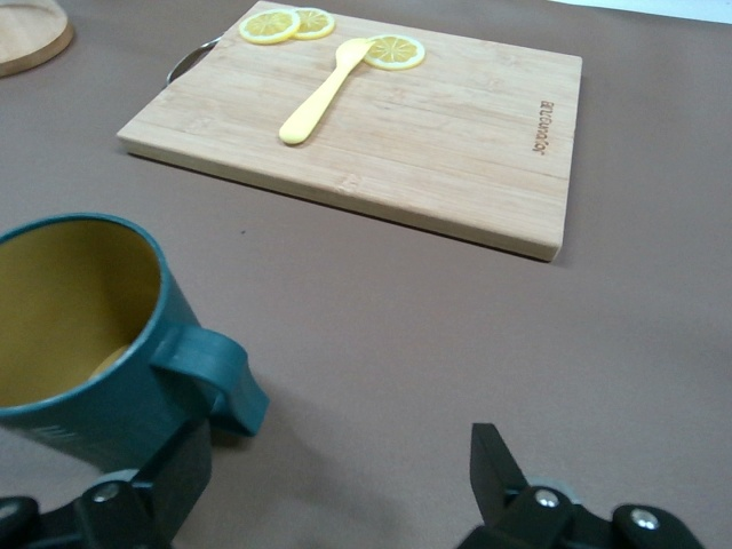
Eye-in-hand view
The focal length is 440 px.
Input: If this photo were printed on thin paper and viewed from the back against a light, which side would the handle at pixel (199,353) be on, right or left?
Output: right
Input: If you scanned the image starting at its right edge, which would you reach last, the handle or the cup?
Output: the cup
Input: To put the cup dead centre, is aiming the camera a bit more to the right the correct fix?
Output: no
